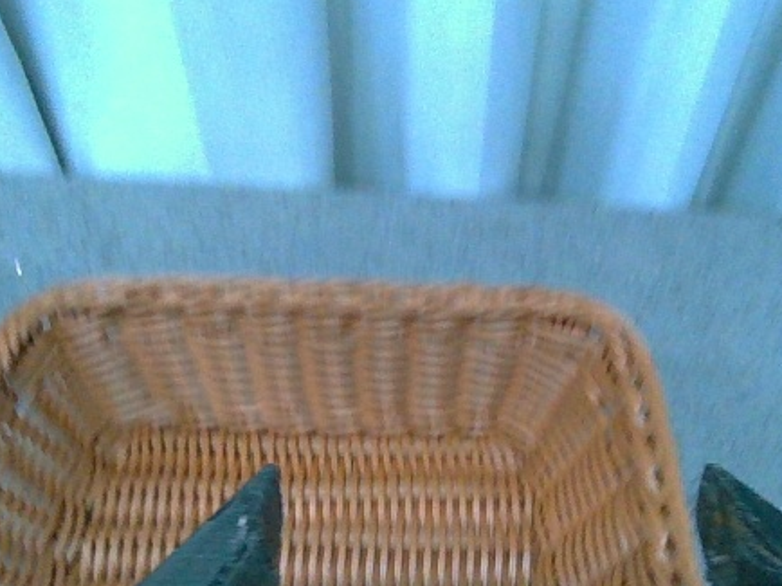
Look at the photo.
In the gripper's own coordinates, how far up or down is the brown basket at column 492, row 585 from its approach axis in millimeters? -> 138 mm down
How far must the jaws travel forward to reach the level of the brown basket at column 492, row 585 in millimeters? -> 98 mm
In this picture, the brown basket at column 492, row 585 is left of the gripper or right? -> right
